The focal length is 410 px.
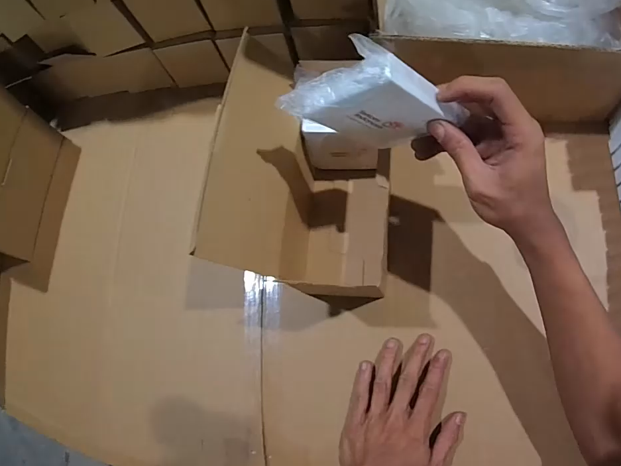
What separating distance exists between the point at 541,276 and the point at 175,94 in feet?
1.652

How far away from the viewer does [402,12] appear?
1.106 ft

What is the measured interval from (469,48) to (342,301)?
0.280m

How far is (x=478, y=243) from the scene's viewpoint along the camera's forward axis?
41.2 centimetres

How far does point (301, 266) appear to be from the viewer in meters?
0.429

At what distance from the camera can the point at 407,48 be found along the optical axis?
1.095 ft

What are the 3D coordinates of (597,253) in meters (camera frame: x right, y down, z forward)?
(0.317, 0.036, 0.377)

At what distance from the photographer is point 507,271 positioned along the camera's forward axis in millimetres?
396

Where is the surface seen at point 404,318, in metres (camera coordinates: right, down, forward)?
(0.094, 0.091, 0.411)

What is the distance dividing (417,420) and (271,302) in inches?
7.66

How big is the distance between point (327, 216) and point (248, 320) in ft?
0.476

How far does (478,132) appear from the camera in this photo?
303 mm

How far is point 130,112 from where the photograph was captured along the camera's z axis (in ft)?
1.760

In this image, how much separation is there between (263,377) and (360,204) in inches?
8.65

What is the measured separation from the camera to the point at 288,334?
0.429 metres

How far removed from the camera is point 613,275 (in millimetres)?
367

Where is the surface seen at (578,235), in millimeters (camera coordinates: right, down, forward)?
(298, 14, 390)
